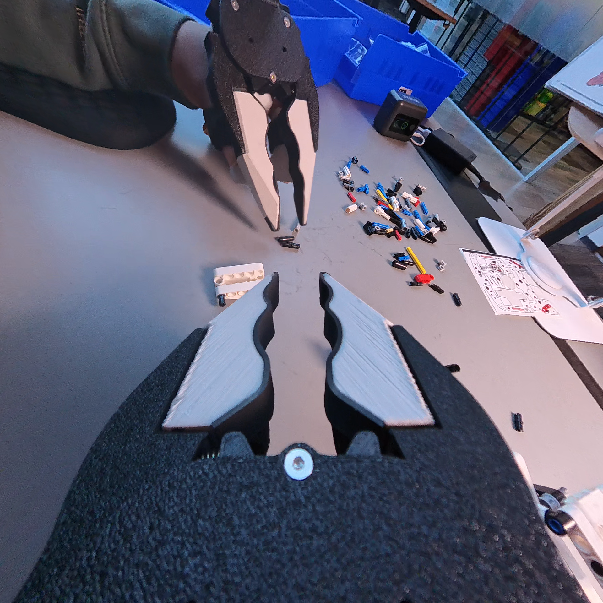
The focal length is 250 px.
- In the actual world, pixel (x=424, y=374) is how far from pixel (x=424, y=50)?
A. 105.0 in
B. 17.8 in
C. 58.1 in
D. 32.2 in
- D
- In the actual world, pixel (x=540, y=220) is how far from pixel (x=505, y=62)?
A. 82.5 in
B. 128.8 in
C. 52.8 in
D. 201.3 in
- D
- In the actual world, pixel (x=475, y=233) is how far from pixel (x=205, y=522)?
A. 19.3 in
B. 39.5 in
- A
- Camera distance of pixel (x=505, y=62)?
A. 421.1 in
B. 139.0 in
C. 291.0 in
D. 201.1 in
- B
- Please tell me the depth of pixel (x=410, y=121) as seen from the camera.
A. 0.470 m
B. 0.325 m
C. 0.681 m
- A
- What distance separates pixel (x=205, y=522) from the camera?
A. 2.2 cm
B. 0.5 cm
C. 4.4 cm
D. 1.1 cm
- C
